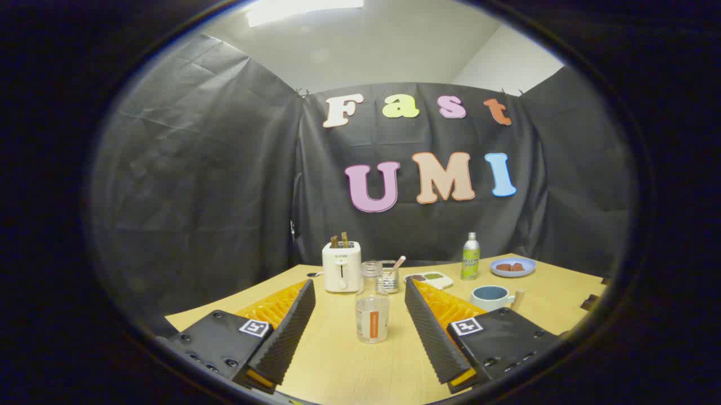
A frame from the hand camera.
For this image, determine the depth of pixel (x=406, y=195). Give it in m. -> 0.978 m
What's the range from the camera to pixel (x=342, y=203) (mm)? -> 1024 mm
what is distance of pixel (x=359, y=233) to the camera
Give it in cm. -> 99.8 cm
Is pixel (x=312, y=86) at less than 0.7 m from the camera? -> no
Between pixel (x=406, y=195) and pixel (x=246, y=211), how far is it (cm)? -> 79.3 cm
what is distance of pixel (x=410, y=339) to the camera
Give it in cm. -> 27.4 cm
